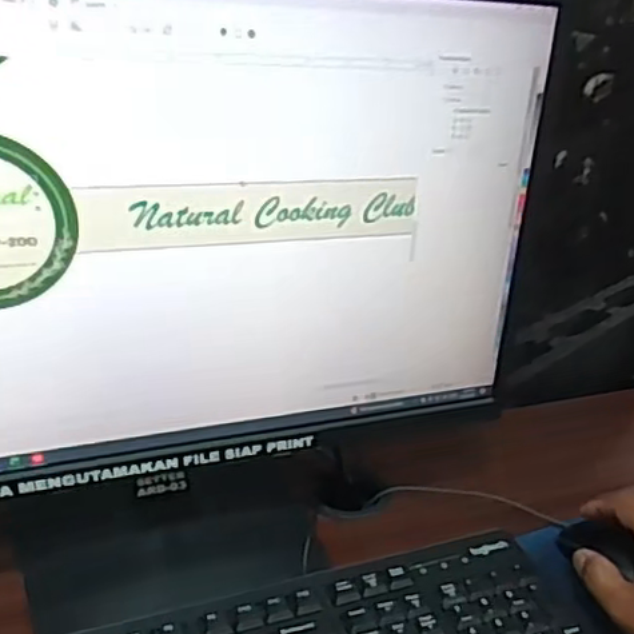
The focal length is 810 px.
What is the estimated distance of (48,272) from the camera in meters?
0.453

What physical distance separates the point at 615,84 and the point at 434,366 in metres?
0.291

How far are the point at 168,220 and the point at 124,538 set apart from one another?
23.3 cm

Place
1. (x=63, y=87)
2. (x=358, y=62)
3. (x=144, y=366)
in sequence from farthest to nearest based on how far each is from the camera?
(x=144, y=366) > (x=358, y=62) > (x=63, y=87)

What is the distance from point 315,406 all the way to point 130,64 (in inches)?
9.25

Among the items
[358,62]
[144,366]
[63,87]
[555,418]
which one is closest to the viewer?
[63,87]

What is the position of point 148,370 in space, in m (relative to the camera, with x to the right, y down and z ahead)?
(-0.115, 0.040, 0.578)

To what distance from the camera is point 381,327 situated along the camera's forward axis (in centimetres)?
56.9

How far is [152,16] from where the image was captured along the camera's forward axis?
42.4 cm

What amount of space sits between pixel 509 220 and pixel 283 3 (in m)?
0.196

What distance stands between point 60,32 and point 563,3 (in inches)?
11.01

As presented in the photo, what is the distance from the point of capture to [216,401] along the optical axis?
587mm

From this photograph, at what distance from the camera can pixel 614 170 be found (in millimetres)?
713

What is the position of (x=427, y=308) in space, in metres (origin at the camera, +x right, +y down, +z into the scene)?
(0.077, -0.004, 0.554)

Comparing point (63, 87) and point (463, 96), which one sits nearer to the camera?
point (63, 87)

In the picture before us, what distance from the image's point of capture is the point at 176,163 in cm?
45.6

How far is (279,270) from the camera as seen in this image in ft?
1.866

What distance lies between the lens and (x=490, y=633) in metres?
0.466

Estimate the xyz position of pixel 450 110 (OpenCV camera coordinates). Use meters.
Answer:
(0.081, -0.119, 0.495)

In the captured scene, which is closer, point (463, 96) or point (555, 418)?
point (463, 96)

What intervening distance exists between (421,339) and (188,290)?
16.2 cm

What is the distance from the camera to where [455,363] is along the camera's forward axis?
0.572 meters
